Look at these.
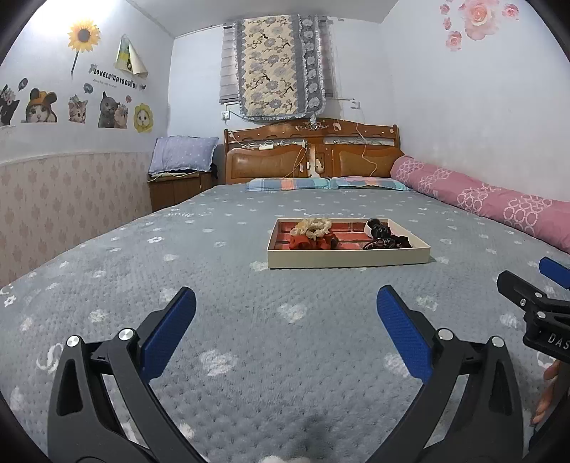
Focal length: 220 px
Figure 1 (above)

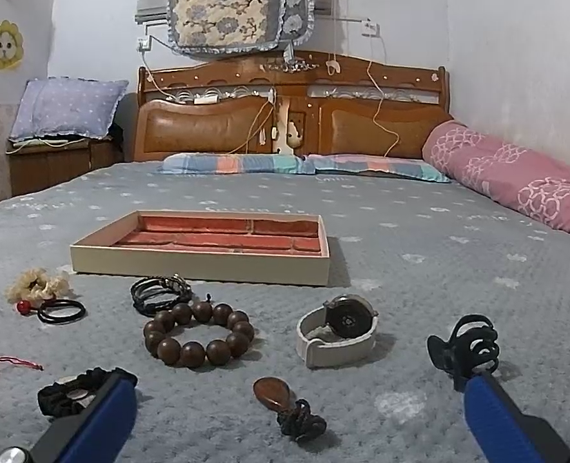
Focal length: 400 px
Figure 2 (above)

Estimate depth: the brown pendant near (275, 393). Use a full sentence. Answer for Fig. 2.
The distance between the lens and the brown pendant near (275, 393) is 24.5 cm.
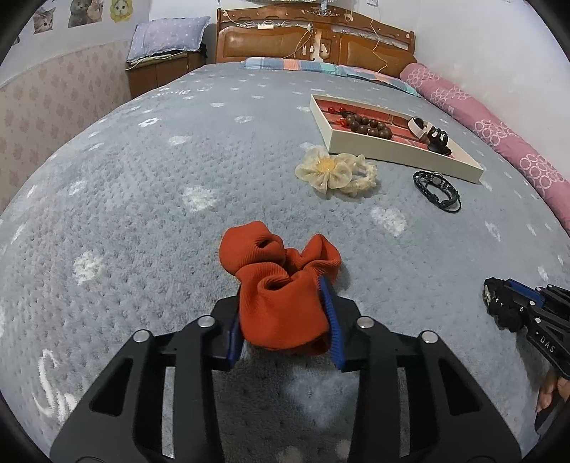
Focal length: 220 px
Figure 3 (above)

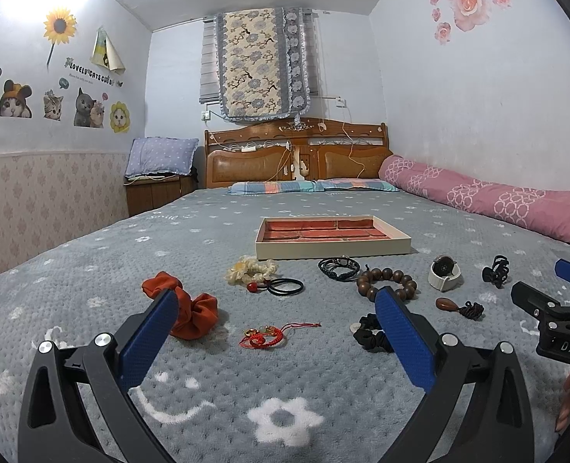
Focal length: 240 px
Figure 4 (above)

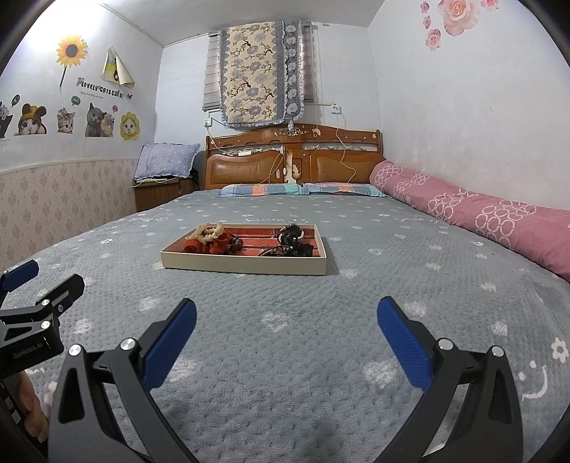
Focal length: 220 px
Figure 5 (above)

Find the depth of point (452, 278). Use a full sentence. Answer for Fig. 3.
Relative to the camera, point (452, 278) sits at a depth of 15.7 cm.
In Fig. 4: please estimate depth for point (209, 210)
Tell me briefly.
Point (209, 210) appears at a camera distance of 104.1 cm.
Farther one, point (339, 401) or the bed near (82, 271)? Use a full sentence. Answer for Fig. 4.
Of the pair point (339, 401) and the bed near (82, 271), the one farther out is the bed near (82, 271).
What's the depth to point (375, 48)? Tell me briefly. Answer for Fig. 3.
The z-distance from the camera to point (375, 48) is 130.0 cm.
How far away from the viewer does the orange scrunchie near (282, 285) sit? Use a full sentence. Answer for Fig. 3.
The range from the camera to the orange scrunchie near (282, 285) is 9.7 cm.
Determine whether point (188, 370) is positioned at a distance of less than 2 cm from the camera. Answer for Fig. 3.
No.
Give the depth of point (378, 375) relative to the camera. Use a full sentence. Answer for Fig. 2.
Seen from the camera, point (378, 375) lies at a depth of 27.5 cm.
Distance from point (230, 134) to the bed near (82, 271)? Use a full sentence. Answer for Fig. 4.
Point (230, 134) lies at a distance from the bed near (82, 271) of about 202.6 cm.
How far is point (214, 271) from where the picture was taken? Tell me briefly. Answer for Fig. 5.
Along the camera's viewing axis, point (214, 271) is 39.7 cm out.
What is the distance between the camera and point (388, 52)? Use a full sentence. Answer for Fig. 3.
Judging by eye, point (388, 52) is 130.2 cm from the camera.
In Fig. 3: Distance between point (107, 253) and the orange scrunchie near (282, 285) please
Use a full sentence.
The Euclidean distance from point (107, 253) to the orange scrunchie near (282, 285) measures 15.0 cm.
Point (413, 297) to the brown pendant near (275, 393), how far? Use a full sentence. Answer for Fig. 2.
A straight line from point (413, 297) to the brown pendant near (275, 393) would be 23.0 cm long.
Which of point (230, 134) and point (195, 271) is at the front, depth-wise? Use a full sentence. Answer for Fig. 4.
Of point (230, 134) and point (195, 271), the shallower in depth is point (195, 271).
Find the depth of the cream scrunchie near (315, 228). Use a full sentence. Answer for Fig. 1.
The cream scrunchie near (315, 228) has a depth from the camera of 43.8 cm.
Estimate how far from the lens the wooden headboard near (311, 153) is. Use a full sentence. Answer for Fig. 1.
The wooden headboard near (311, 153) has a depth from the camera of 197.2 cm.
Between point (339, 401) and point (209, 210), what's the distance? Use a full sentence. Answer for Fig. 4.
A string stretched from point (339, 401) to point (209, 210) would measure 99.6 cm.
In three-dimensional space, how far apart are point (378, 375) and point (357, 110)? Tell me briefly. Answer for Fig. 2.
Going straight from point (378, 375) to point (357, 110) covers 196.6 cm.
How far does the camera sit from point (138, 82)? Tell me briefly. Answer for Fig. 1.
Point (138, 82) appears at a camera distance of 140.1 cm.
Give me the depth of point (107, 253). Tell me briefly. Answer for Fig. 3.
The depth of point (107, 253) is 13.7 cm.
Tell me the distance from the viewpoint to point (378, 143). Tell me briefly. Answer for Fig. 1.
The depth of point (378, 143) is 198.4 cm.
